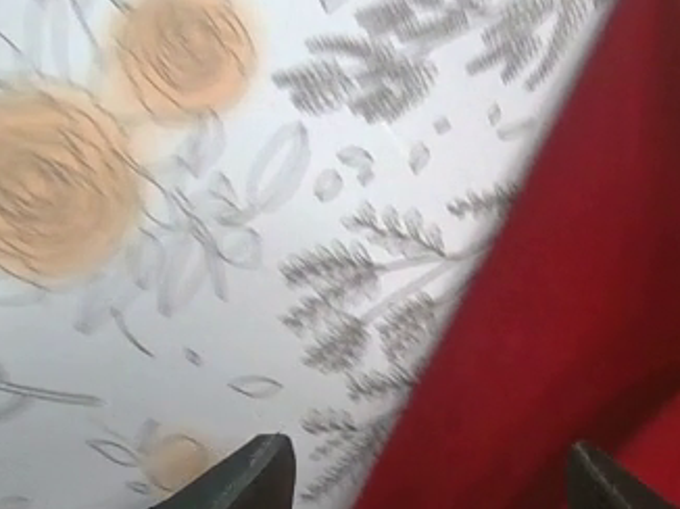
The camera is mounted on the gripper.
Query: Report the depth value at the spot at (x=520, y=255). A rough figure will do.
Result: Roughly 0.19 m.
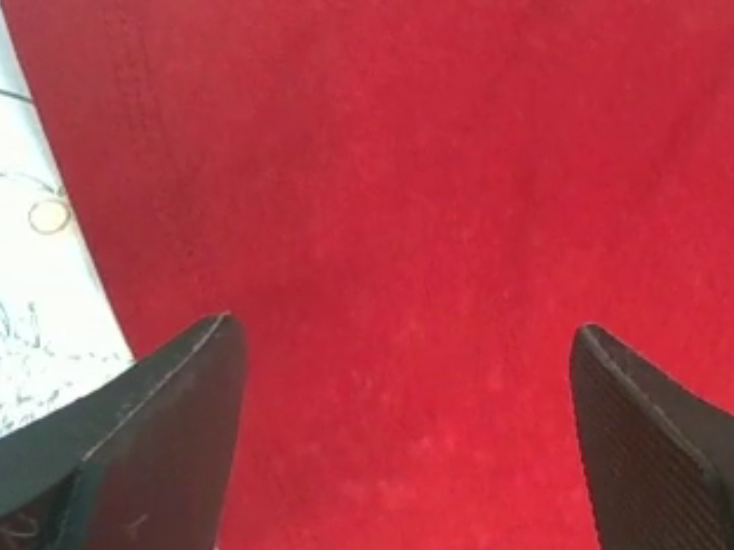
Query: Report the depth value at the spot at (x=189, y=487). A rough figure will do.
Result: Roughly 0.12 m.
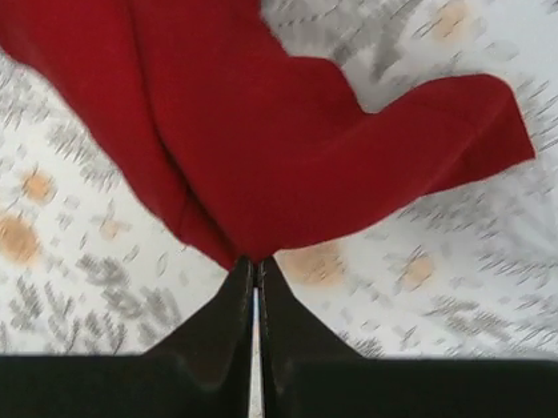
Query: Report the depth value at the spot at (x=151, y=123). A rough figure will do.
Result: Roughly 0.19 m.
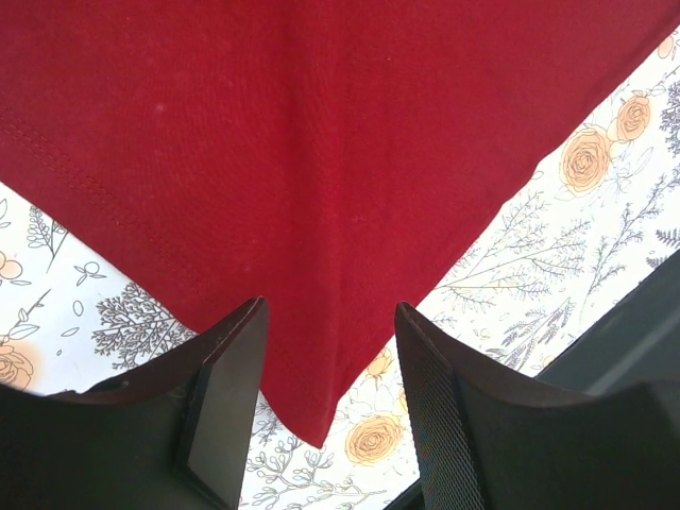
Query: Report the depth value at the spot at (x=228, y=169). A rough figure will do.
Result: Roughly 0.19 m.
